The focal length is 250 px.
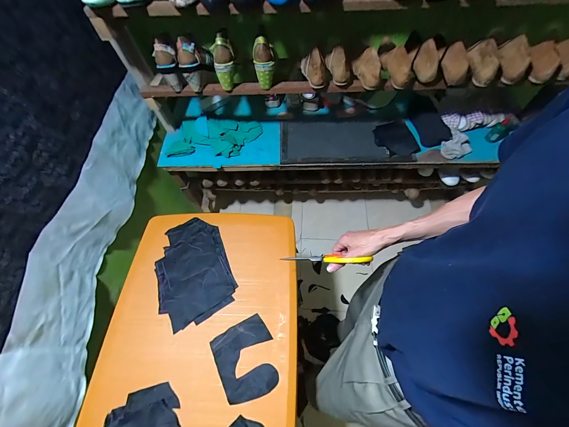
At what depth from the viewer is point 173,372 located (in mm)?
603

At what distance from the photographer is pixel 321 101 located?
3.794ft

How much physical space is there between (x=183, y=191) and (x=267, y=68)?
72.3 centimetres

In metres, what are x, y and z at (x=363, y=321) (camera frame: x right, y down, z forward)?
(0.182, 0.250, 0.583)

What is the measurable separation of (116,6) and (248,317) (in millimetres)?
857

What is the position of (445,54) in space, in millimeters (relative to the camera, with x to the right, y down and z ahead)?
(543, -536, 849)

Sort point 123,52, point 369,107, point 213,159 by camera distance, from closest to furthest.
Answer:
point 123,52 < point 213,159 < point 369,107

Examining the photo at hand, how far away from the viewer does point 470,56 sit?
2.741 feet

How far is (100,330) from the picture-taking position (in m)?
0.813

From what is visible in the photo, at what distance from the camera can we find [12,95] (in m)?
0.567

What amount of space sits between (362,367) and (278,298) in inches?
10.03

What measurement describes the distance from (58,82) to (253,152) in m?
0.625

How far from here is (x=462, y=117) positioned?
3.674ft

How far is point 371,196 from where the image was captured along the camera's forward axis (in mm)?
1681

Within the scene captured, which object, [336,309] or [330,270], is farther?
[336,309]

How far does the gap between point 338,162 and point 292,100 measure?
1.258 ft

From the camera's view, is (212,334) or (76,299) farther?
(76,299)

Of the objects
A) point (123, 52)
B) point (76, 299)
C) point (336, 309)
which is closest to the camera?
point (76, 299)

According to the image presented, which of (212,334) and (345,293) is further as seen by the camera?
(345,293)

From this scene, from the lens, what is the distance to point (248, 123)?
114.3cm

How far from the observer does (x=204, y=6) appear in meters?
0.640

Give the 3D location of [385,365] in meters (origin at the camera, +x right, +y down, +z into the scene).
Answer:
(0.175, 0.262, 0.436)

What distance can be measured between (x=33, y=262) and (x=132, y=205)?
1.121 feet
